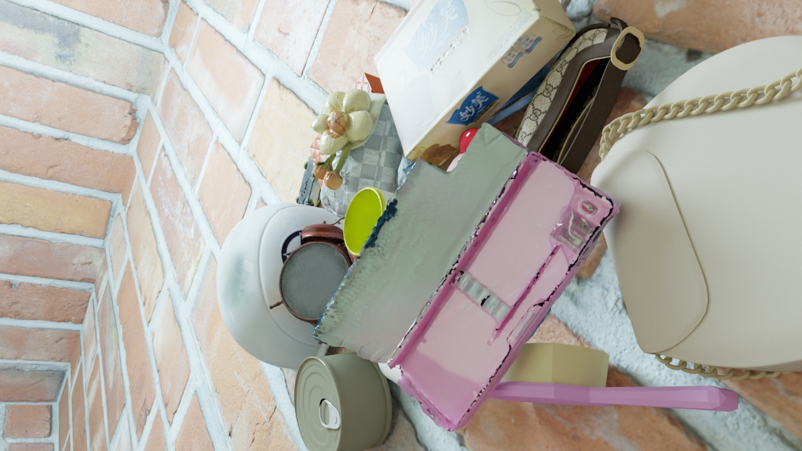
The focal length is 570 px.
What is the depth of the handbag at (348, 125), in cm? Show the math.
Opposite edges: (373, 75), (313, 176)
Actual size ≈ 17.9 cm
Size in the image = √((373 - 313)² + (176 - 75)²) = 117 px
Depth = focal length · actual size / size in the image = 570 · 17.9 / 117 = 87.2 cm
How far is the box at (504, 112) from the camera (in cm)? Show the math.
Opposite edges: (397, 173), (547, 75)
Actual size ≈ 20.9 cm
Size in the image = √((547 - 397)² + (173 - 75)²) = 179 px
Depth = focal length · actual size / size in the image = 570 · 20.9 / 179 = 66.6 cm
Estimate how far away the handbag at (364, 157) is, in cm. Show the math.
Opposite edges: (383, 95), (325, 209)
Actual size ≈ 16.6 cm
Size in the image = √((383 - 325)² + (209 - 95)²) = 128 px
Depth = focal length · actual size / size in the image = 570 · 16.6 / 128 = 73.9 cm
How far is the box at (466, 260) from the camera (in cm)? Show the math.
Opposite edges: (558, 164), (403, 390)
Actual size ≈ 22.4 cm
Size in the image = √((558 - 403)² + (390 - 164)²) = 274 px
Depth = focal length · actual size / size in the image = 570 · 22.4 / 274 = 46.6 cm
